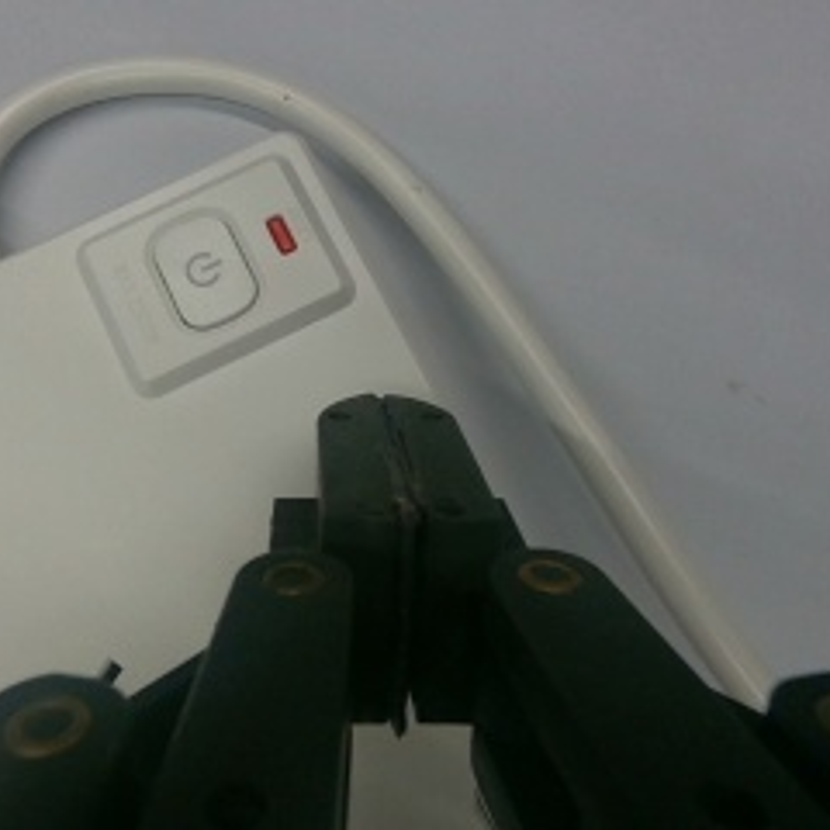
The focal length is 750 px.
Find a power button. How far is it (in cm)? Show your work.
Pixel: (198, 261)
Opposite edges: (179, 222), (228, 321)
Apparent span = √((228 − 179)² + (321 − 222)²) = 110 px
Physical span ≈ 1.8 cm
Distance from the camera = focal length × physical span / apparent span = 750 × 1.8 / 110 = 12.3 cm
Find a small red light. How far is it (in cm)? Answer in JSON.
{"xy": [281, 233], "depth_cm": 12.1}
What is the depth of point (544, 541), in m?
0.14
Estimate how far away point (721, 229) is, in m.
0.14
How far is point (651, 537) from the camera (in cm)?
11.4
